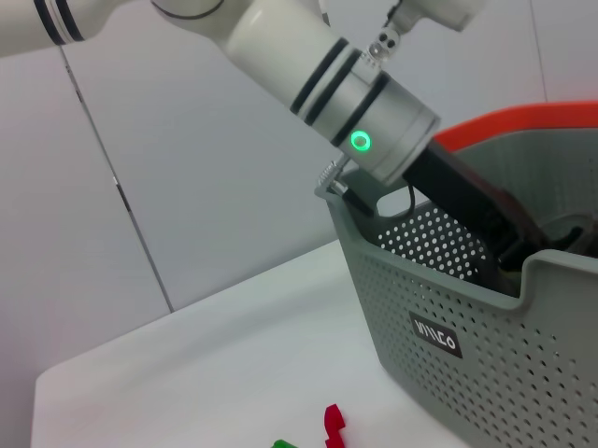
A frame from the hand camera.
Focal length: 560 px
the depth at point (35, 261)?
80.0 centimeters

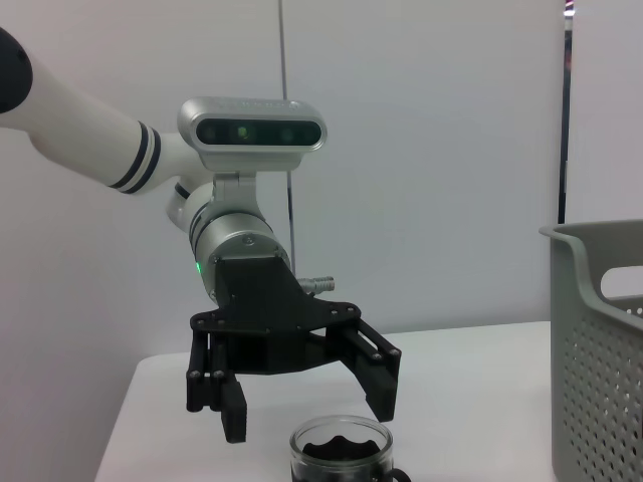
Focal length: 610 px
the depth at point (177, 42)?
76.1 centimeters

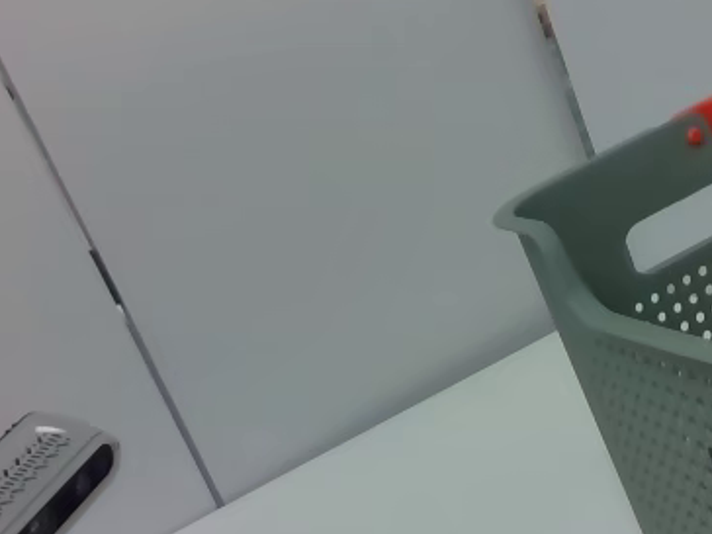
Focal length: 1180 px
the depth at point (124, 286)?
86.3 centimeters

